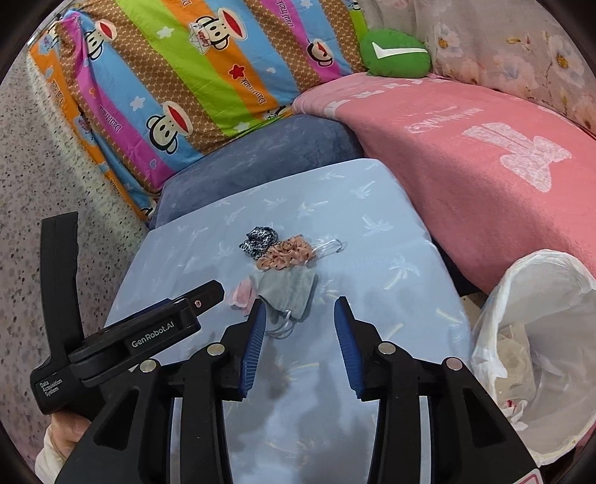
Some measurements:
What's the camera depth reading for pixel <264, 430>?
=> It's 17.7 centimeters away.
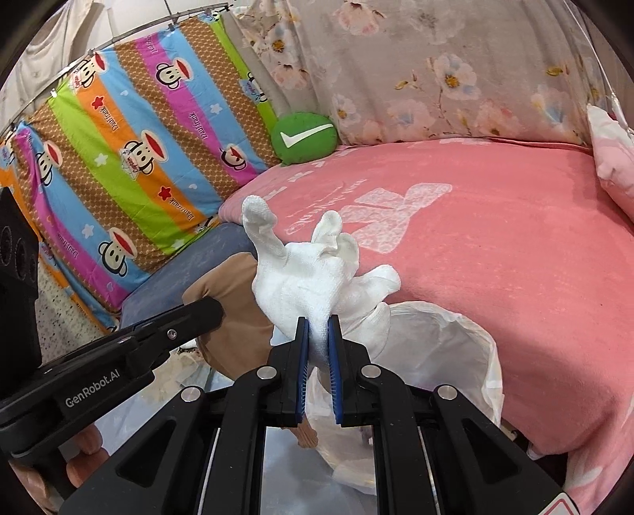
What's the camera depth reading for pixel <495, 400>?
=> It's 17.8 centimeters away.
